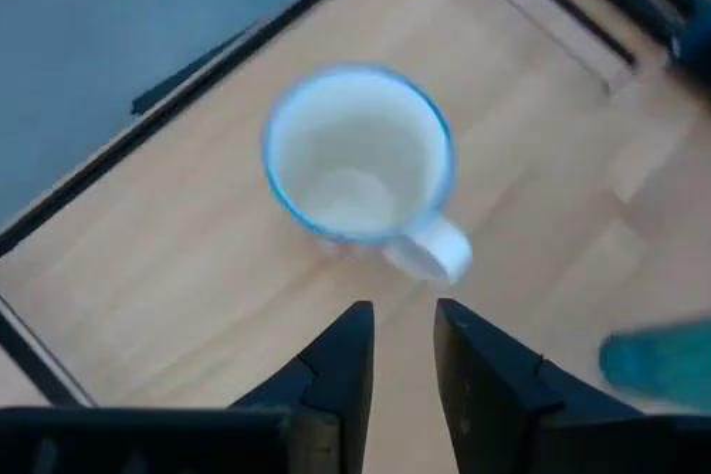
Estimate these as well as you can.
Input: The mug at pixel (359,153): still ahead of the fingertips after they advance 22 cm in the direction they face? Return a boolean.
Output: False
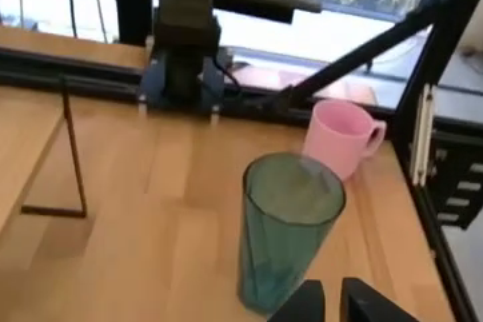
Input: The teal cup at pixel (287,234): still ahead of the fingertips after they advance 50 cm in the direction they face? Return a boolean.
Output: False
